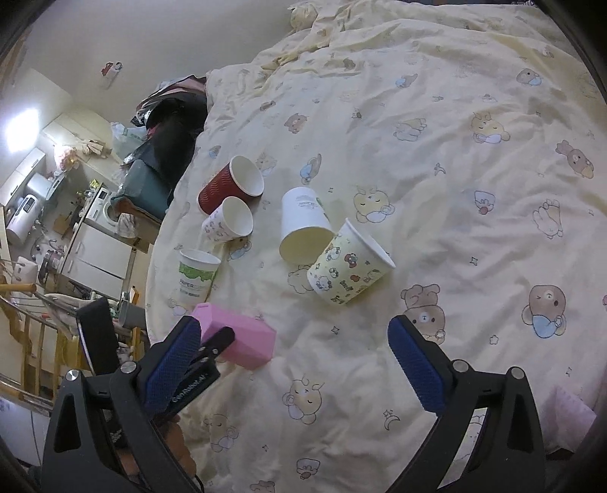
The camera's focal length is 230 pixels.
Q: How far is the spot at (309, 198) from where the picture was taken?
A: Roughly 11.1 in.
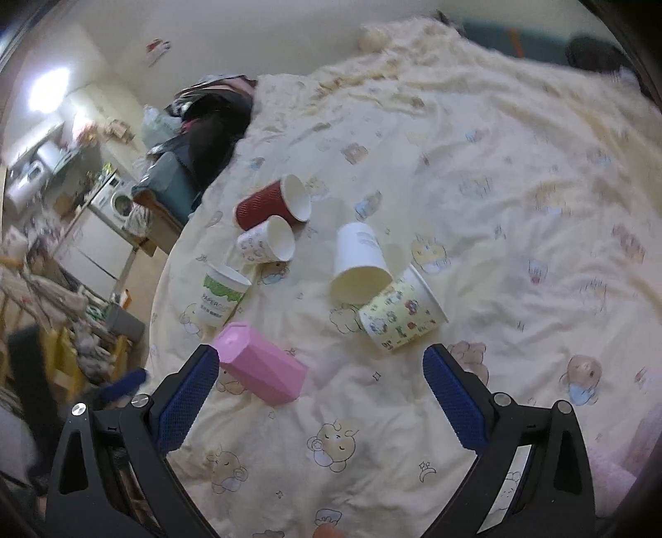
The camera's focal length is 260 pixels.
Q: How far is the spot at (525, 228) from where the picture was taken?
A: Roughly 9.5 in.
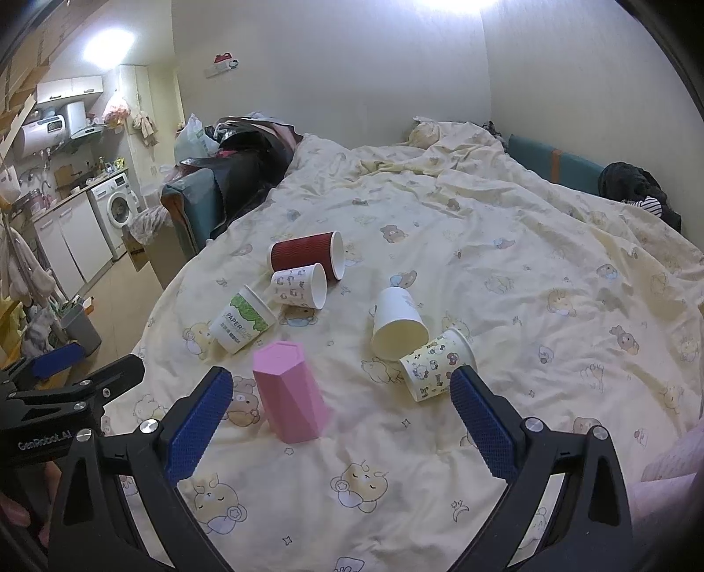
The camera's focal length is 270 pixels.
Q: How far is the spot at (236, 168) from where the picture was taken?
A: Roughly 31.2 in.
